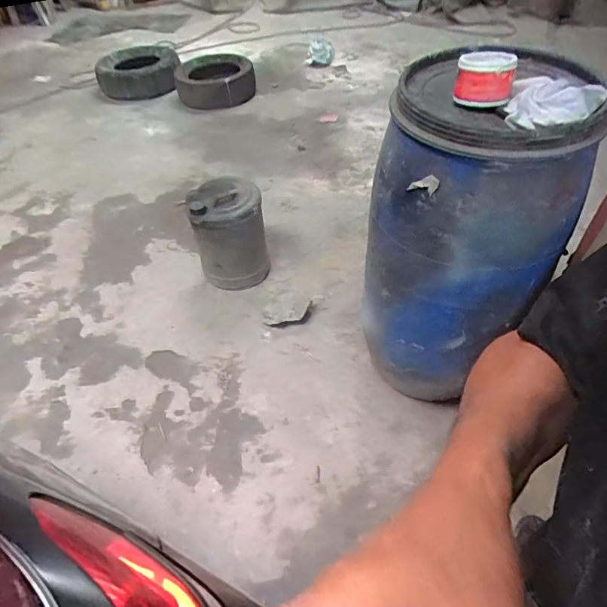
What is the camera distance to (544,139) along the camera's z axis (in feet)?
2.632

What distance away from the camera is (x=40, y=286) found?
1840 mm

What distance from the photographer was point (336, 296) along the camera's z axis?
5.933 ft

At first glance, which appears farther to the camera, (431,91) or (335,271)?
(335,271)

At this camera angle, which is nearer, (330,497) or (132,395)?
(330,497)

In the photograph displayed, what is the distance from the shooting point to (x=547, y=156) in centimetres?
81.8

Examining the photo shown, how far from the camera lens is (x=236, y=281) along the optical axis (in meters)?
1.855

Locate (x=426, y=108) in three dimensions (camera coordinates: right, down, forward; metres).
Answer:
(0.270, -0.426, 0.980)

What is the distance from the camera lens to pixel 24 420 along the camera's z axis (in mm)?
1470

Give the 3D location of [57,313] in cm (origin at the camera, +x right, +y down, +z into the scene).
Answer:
(-97.2, 4.0, 177.0)

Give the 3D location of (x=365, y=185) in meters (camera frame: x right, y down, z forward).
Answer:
(0.344, -0.652, 2.479)

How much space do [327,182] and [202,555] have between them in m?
1.916

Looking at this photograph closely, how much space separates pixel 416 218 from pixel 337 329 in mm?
807

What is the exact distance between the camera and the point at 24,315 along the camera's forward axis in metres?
1.750

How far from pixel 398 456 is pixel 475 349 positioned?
1.466ft

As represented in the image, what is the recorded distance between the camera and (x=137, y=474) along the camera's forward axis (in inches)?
53.59

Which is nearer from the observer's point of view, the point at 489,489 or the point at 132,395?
the point at 489,489

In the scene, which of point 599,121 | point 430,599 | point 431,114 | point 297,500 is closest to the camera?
point 430,599

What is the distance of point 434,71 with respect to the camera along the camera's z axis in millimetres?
1047

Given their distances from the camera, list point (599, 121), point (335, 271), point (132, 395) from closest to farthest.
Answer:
point (599, 121), point (132, 395), point (335, 271)

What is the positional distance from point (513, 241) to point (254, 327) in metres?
1.044

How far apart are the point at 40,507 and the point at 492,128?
35.25 inches

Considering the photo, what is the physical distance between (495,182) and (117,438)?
1302mm
